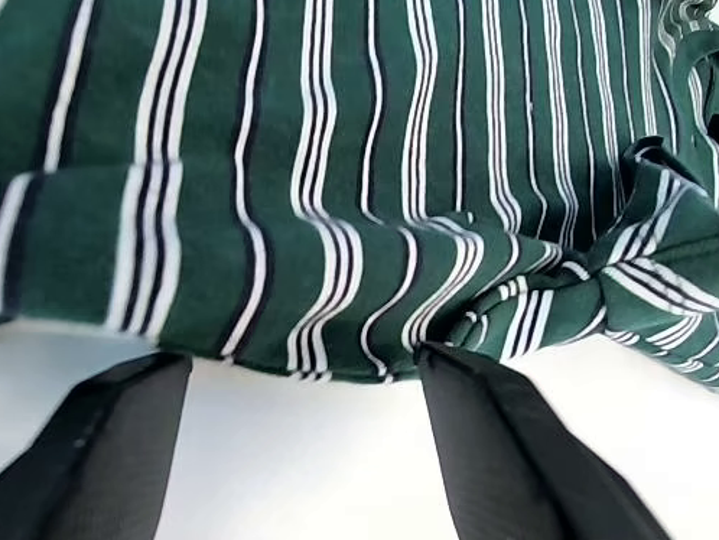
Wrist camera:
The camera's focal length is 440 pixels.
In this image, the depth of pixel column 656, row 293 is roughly 14 cm.
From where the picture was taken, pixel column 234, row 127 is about 11 cm away.
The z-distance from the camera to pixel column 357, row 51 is 13 cm.
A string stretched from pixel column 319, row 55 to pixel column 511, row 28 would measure 10 cm.
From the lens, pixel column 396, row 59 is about 14 cm away.
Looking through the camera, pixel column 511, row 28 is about 18 cm away.
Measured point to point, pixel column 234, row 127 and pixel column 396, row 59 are 6 cm apart.
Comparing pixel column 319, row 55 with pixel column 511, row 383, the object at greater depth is pixel column 319, row 55.
